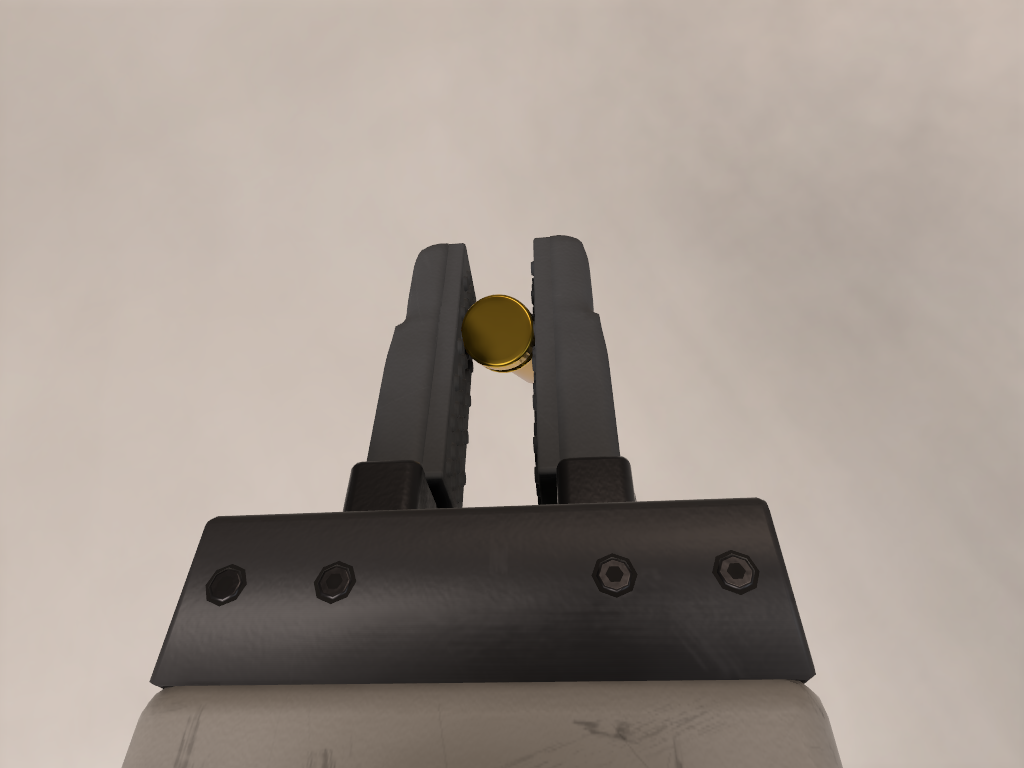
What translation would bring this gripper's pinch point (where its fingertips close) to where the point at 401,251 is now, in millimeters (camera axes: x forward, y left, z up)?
(222, 63, 53)

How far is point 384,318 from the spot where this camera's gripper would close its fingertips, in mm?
231

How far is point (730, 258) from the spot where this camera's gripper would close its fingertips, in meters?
0.227

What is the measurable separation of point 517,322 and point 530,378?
0.130 feet

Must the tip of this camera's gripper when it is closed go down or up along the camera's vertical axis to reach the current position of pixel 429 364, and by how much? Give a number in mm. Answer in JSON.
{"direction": "down", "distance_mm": 21}

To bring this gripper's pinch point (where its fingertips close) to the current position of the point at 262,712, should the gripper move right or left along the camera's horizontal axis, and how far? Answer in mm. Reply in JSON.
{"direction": "left", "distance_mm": 23}

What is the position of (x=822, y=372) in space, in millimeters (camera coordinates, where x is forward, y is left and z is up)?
(304, -158, 6)

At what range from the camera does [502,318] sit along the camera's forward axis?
0.358 ft

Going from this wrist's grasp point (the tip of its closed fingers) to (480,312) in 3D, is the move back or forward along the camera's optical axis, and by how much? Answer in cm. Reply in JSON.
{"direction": "back", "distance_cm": 1.8}

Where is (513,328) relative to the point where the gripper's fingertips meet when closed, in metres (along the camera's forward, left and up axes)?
(-0.019, -0.002, -0.014)

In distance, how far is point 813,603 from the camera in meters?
0.294

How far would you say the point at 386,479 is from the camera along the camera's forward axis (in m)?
0.084

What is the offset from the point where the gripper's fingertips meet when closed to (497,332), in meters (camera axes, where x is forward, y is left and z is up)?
(-0.019, 0.001, -0.015)

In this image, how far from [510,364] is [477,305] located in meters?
0.013

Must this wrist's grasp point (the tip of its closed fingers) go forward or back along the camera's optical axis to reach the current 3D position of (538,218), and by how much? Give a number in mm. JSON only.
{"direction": "forward", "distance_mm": 210}

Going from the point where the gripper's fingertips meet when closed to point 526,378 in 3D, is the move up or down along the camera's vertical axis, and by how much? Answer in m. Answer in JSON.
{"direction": "down", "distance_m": 0.023}

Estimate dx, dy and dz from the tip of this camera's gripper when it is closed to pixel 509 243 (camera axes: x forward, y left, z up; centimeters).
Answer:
(21.1, 0.0, 5.5)

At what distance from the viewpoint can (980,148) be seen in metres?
0.302

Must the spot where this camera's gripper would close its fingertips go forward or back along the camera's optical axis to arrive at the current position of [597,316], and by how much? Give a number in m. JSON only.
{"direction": "back", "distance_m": 0.023}

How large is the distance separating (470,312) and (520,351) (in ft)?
0.039
